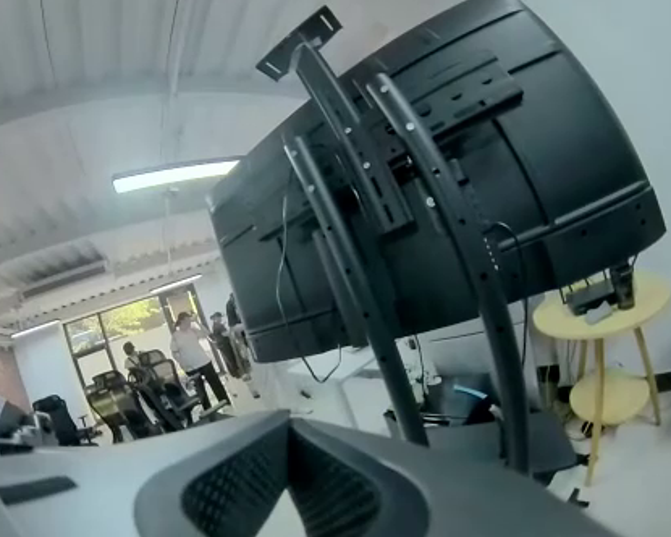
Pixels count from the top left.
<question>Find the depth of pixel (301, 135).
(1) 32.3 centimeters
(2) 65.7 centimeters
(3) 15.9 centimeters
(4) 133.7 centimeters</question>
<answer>2</answer>
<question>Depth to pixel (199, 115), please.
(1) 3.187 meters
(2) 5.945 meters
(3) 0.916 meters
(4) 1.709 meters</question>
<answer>4</answer>
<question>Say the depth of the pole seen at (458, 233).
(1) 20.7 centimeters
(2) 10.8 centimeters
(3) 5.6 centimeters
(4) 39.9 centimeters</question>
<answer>4</answer>
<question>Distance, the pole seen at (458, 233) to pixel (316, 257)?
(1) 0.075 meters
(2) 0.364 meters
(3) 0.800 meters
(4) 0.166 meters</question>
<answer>2</answer>
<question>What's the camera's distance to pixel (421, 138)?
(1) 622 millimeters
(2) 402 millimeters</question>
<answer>2</answer>
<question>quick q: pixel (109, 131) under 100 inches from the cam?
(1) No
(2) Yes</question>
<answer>2</answer>
